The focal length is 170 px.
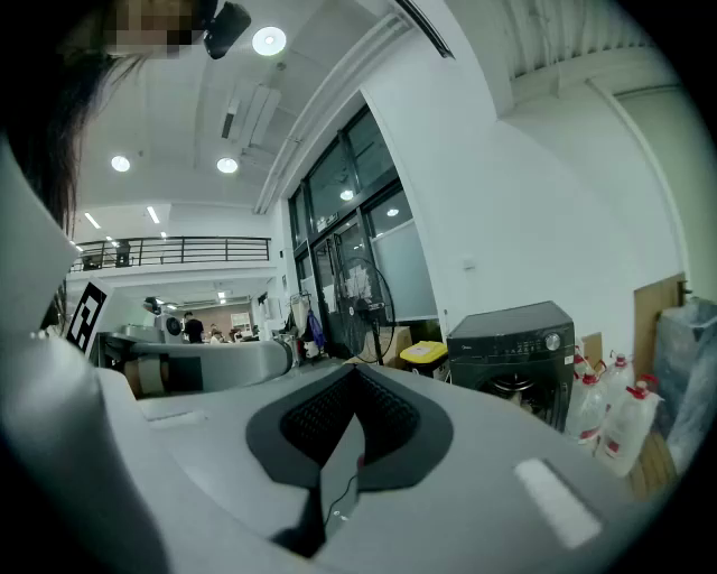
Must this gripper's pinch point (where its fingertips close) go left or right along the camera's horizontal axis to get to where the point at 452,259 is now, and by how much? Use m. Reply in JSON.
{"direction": "right", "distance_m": 0.835}

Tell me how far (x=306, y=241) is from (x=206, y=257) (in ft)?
8.869

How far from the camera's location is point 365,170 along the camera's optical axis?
2.510 meters

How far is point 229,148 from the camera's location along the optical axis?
2.704 m

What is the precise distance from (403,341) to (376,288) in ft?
2.853

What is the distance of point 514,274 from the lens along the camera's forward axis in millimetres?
1017

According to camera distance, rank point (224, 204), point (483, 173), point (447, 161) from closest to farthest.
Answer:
point (483, 173), point (447, 161), point (224, 204)

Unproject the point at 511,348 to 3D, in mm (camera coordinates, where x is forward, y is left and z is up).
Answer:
(534, -633, -271)

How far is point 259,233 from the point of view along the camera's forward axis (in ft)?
14.767

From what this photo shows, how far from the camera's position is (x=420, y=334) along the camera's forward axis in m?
2.136

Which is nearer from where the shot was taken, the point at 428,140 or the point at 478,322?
the point at 478,322

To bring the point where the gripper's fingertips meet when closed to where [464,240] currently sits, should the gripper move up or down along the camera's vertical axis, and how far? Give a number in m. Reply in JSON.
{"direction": "up", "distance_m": 0.406}

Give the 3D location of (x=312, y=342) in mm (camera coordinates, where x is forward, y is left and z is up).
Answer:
(3142, 886, -1169)

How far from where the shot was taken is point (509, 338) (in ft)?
1.788

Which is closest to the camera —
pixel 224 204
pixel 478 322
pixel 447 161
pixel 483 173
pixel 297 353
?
pixel 478 322

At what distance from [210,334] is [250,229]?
3.955 m

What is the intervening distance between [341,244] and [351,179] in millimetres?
1129

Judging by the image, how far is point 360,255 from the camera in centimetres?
265.3

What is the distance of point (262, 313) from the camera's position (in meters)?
4.630

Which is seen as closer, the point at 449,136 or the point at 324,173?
the point at 449,136

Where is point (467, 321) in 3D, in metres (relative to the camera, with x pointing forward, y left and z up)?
(0.966, -0.703, -0.249)

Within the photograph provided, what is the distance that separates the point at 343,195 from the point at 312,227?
1131 mm

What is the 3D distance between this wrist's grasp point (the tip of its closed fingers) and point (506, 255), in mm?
1503

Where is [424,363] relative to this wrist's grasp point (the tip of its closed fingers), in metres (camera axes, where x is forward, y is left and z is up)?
(1.140, -0.542, -0.605)

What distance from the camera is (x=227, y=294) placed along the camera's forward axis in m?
4.892

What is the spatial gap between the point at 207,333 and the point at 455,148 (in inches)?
303.34
